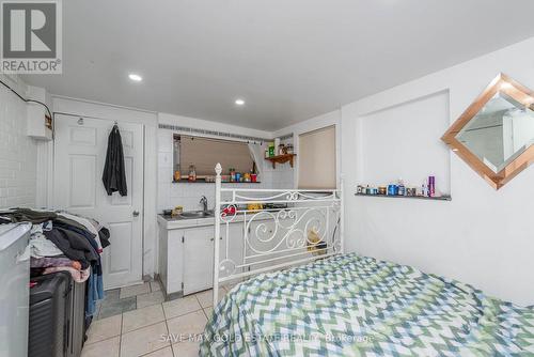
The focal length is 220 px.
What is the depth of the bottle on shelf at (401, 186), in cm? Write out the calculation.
Opposite edges: (401, 179), (401, 195)
Physical size ≈ 15.3 cm
Size in the image = 195 − 179 = 16 px
Depth = focal length × physical size / size in the image = 220 × 15.3 / 16 = 210.4 cm
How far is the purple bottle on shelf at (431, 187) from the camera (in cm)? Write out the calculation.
Opposite edges: (431, 175), (431, 197)
Physical size ≈ 18.0 cm
Size in the image = 197 − 175 = 22 px
Depth = focal length × physical size / size in the image = 220 × 18.0 / 22 = 180.0 cm
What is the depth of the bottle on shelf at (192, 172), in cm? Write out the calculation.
Opposite edges: (192, 164), (192, 182)
Physical size ≈ 24.8 cm
Size in the image = 182 − 164 = 18 px
Depth = focal length × physical size / size in the image = 220 × 24.8 / 18 = 303.1 cm
